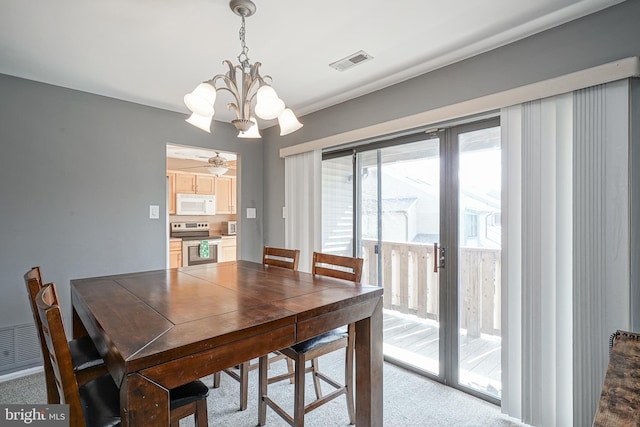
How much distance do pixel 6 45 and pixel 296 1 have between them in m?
1.93

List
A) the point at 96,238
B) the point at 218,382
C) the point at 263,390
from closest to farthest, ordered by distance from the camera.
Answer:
the point at 263,390
the point at 218,382
the point at 96,238

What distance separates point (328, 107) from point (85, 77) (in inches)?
79.3

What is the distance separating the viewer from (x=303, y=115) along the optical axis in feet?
11.2

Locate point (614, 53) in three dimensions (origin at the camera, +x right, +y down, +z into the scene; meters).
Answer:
(1.48, -0.80, 1.62)

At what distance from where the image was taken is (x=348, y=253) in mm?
3227

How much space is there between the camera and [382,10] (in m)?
1.72

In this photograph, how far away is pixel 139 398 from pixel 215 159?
4254mm

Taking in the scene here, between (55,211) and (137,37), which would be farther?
(55,211)

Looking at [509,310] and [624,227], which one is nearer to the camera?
[624,227]

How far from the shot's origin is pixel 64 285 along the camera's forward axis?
2.70 m

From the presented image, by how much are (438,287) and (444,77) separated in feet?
5.06

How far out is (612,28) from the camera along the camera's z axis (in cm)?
163

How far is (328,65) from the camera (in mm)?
2348

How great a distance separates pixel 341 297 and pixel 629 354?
1.05 metres

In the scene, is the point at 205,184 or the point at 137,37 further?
the point at 205,184

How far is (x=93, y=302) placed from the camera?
139 centimetres

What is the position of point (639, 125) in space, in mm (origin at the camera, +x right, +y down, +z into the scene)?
(1546, -426, 1560)

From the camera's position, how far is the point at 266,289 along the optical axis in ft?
5.38

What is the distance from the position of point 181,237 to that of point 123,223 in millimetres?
2746

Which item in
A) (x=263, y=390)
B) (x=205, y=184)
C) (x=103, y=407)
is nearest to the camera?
(x=103, y=407)

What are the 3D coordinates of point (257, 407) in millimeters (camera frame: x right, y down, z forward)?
(-411, 1275, 2119)

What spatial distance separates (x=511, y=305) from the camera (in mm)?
1928
